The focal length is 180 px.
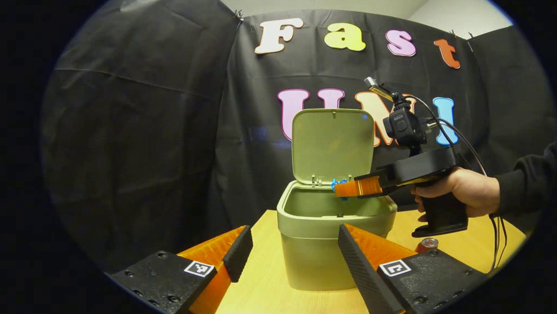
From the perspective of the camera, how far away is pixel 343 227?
13.6 centimetres

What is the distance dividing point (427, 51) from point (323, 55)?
0.655 m

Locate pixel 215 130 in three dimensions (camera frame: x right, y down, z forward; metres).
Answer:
(-0.320, -0.143, 0.821)

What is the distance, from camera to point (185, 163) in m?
0.654

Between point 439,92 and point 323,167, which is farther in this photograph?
point 439,92

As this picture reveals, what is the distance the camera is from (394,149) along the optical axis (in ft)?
2.185

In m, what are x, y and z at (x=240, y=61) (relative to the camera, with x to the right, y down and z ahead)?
(-0.223, -0.577, 0.794)

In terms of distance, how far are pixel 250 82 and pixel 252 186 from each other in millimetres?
607

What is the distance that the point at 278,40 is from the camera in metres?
0.743

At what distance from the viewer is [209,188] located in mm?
815

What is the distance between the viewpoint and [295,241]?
0.234 meters

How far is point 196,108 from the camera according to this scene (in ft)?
2.199

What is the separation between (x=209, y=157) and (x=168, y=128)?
0.295 meters

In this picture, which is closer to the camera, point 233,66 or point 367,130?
point 367,130

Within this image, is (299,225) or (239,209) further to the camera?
(239,209)

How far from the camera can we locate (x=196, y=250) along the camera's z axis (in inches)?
3.66

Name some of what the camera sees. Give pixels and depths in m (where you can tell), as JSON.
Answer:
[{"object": "pop can", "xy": [427, 244]}, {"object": "pale green desktop bin", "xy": [330, 240], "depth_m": 0.222}, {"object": "wooden table", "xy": [269, 301]}]

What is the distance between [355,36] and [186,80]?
0.880 metres
